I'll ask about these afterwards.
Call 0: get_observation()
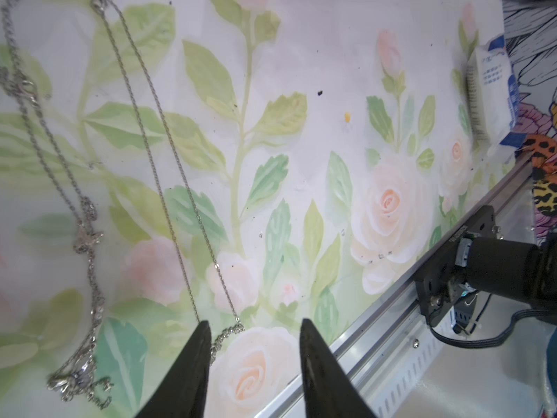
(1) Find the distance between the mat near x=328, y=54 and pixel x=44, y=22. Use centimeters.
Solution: It's about 18.5 centimetres.
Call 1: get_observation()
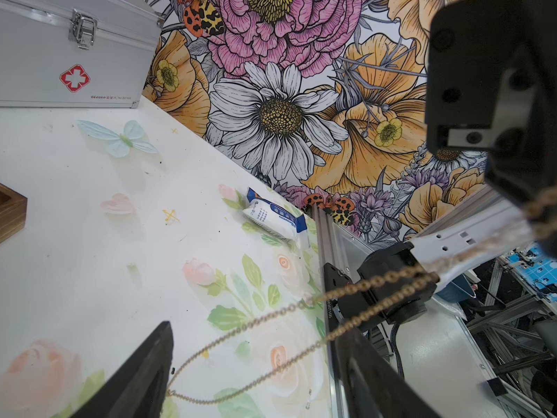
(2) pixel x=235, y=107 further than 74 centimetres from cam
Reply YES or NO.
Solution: NO.
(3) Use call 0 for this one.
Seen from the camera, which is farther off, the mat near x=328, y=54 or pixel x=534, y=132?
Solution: It would be pixel x=534, y=132.
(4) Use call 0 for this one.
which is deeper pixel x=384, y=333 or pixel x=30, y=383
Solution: It's pixel x=384, y=333.
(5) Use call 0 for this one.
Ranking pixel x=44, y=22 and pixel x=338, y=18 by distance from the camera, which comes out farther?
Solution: It's pixel x=338, y=18.
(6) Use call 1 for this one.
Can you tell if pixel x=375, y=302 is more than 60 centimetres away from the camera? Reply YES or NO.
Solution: NO.
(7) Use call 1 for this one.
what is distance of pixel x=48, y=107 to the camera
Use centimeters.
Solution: Somewhere near 30.4 centimetres.
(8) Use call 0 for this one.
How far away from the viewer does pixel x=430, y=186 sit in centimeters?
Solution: Close to 29.4 centimetres.
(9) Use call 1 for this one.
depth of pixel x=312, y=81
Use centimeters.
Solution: About 52.5 centimetres.
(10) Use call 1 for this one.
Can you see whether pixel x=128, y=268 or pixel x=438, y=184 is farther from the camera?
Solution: Farther: pixel x=438, y=184
